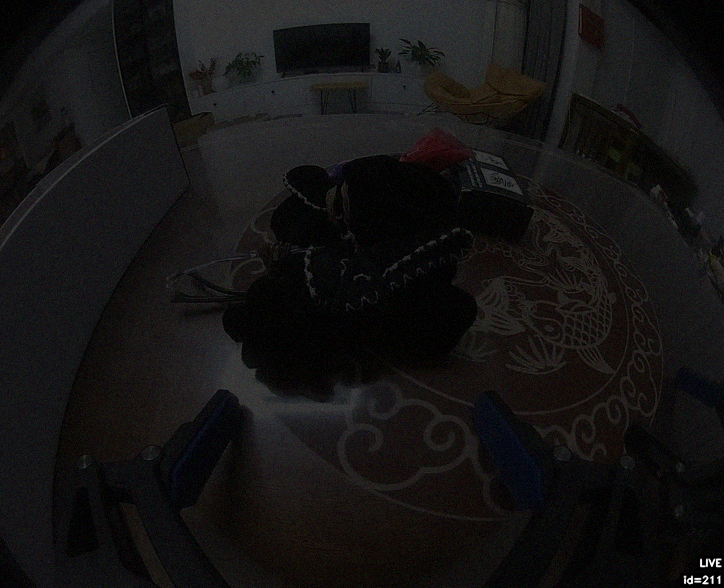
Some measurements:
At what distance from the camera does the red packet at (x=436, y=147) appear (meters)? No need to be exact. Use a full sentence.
The depth of the red packet at (x=436, y=147) is 0.19m.
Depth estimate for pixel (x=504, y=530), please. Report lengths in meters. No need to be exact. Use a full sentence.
In camera coordinates, pixel (x=504, y=530) has a depth of 0.08m.
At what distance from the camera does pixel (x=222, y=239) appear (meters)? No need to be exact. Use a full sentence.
The depth at pixel (x=222, y=239) is 0.19m.
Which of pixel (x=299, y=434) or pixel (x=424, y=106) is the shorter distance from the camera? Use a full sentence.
From the camera's viewpoint, the closer of pixel (x=299, y=434) and pixel (x=424, y=106) is pixel (x=299, y=434).
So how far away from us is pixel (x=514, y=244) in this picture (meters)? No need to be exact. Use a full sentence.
Pixel (x=514, y=244) has a depth from the camera of 0.19m.
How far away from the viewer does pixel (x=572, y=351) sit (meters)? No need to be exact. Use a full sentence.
The z-distance from the camera to pixel (x=572, y=351) is 0.13m.
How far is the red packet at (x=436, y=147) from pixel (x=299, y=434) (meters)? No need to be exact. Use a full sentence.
The 3D distance between the red packet at (x=436, y=147) and pixel (x=299, y=434) comes to 0.22m.
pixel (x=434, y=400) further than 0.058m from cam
Yes.
